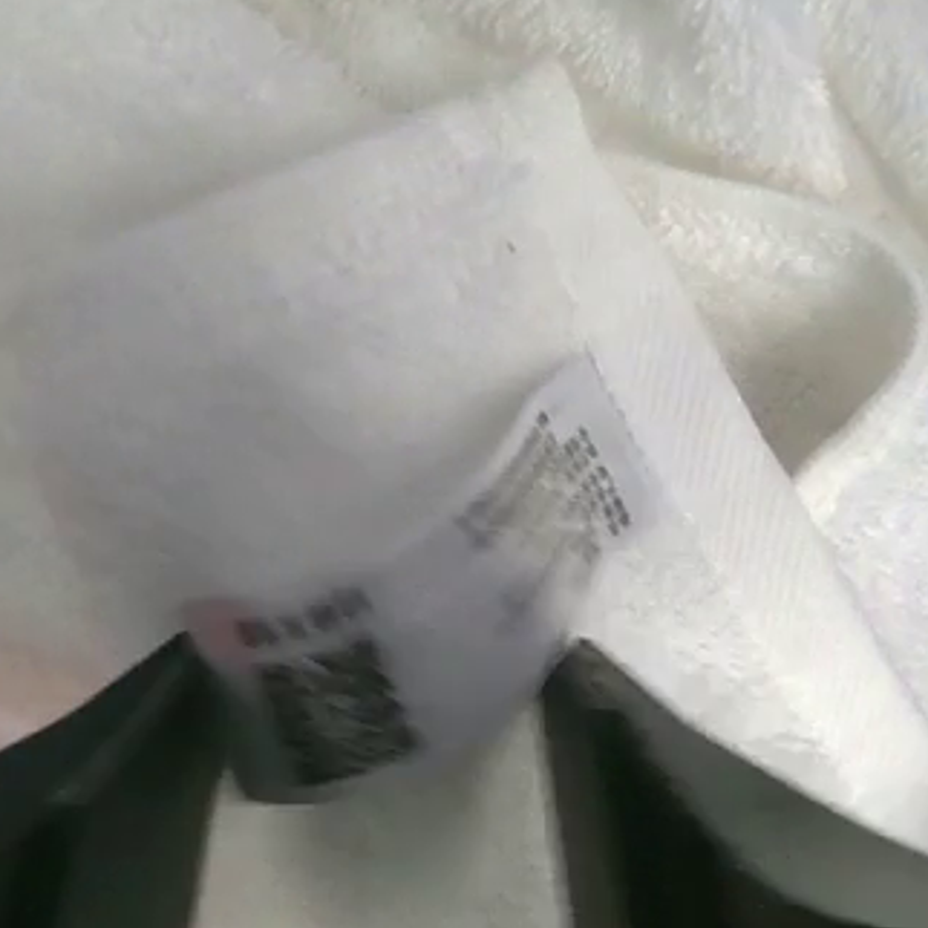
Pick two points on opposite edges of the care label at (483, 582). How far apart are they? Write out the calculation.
True span ~ 6.2 cm
Edges: (241, 737), (647, 479)
Apparent span = sqrt((647 - 241)**2 + (737 - 479)**2) = 481 px
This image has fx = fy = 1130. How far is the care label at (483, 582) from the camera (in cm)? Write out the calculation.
Distance = focal length * true span / apparent span = 1130 * 6.2 / 481 = 14.6 cm
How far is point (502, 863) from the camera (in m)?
0.157
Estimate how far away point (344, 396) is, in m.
0.136
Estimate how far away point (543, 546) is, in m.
0.138
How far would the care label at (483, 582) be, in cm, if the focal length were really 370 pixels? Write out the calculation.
Distance = focal length * true span / apparent span = 370 * 6.2 / 481 = 4.8 cm
